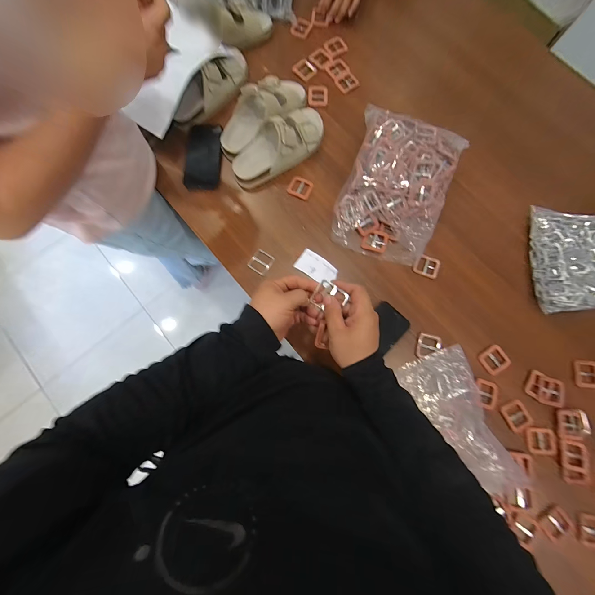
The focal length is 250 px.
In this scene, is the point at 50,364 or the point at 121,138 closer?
the point at 121,138

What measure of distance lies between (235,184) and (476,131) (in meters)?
0.615

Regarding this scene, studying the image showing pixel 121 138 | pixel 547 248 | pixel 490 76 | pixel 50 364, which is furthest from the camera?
pixel 50 364

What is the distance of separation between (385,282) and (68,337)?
1.485 meters

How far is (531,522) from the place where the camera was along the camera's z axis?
459 mm

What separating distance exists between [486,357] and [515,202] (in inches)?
14.12

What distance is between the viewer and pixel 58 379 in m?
1.153

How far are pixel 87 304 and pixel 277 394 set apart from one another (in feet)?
4.531

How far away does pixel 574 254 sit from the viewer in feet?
1.605

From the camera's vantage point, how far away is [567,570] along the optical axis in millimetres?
444

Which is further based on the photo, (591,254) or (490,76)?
(490,76)

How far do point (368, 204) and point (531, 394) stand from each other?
497mm

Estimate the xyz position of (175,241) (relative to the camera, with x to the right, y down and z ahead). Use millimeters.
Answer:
(-310, -143, 637)

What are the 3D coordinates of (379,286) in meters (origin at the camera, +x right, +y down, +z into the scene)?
(0.174, -0.024, 0.532)

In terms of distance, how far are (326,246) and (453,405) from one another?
0.409 metres

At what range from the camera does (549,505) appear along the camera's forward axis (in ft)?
1.510

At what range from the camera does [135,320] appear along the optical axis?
123.3 centimetres

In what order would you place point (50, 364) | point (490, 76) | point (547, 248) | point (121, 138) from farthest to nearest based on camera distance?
1. point (50, 364)
2. point (490, 76)
3. point (547, 248)
4. point (121, 138)

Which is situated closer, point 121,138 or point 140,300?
point 121,138

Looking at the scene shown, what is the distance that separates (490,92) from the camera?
61.4cm

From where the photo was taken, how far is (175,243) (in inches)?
25.25

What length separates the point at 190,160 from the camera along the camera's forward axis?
57.3 centimetres

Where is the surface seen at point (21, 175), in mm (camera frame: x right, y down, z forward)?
(-321, -142, 292)
